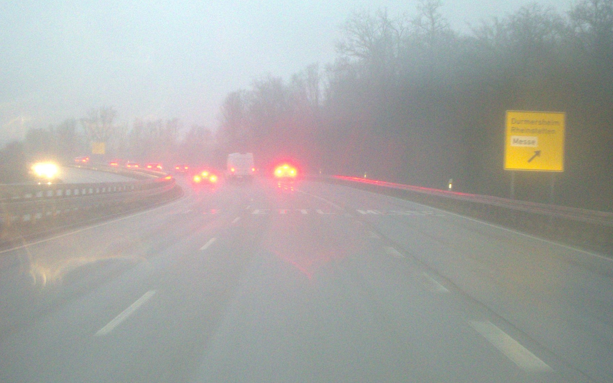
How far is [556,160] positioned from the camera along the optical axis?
4345 centimetres

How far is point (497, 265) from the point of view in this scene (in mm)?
43711

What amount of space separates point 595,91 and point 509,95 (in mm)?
3164

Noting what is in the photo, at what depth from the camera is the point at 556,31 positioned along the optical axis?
141 feet

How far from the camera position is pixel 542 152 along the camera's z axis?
143 feet

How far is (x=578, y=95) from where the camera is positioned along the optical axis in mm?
43236

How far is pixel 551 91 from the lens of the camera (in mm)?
43355

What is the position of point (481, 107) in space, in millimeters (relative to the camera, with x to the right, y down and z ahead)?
(6652, -3179, 43698)

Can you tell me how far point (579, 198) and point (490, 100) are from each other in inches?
195

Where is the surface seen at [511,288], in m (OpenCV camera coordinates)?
(7.76, 3.65, 43.60)

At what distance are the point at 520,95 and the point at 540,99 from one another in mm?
750

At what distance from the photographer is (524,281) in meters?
43.5

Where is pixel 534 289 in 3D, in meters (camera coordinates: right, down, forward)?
(8.62, 3.67, 43.52)

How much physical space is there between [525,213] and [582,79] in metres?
5.41

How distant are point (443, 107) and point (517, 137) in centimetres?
301

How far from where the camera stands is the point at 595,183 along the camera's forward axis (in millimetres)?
43231

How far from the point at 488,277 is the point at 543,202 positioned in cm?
349

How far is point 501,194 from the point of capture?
43.7 metres
